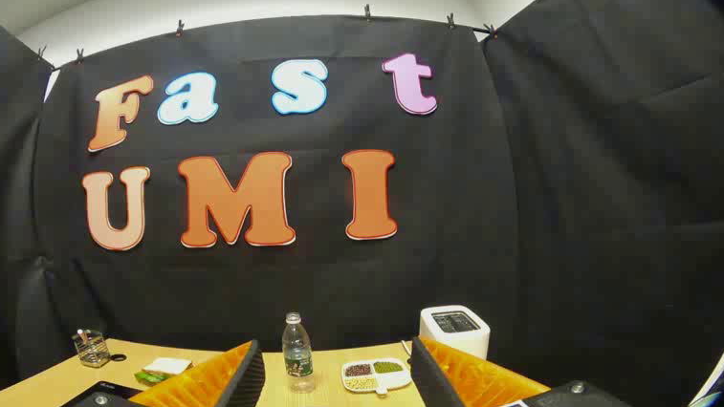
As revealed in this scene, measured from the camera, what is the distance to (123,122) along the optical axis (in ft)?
2.758

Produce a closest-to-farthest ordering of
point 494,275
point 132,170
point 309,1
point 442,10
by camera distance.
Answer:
point 132,170
point 494,275
point 309,1
point 442,10

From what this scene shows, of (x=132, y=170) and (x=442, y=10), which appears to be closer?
(x=132, y=170)

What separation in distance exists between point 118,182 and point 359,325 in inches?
39.42

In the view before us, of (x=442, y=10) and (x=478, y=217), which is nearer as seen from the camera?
(x=478, y=217)

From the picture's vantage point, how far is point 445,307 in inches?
27.94

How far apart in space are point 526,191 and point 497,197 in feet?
0.377

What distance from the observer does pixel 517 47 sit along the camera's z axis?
99.3cm

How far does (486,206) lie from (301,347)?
2.624 ft

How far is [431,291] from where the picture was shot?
967mm

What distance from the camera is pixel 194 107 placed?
899 mm

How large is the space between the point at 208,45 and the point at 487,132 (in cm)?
114.8

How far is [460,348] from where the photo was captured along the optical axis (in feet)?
1.726

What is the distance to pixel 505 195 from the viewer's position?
1.047 metres

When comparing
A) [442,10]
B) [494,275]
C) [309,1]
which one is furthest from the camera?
[442,10]

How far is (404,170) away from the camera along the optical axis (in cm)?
100.0

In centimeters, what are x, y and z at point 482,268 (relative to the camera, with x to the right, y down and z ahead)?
(42.9, 25.7, 99.9)

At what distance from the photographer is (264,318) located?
0.866 metres

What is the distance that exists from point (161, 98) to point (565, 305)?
162.7 cm

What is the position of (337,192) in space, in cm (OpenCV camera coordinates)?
(-7.7, -3.9, 95.2)

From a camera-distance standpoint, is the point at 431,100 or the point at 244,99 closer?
the point at 244,99

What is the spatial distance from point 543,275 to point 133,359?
4.414 feet

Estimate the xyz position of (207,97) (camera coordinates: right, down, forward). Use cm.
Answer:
(-53.0, -42.6, 91.1)
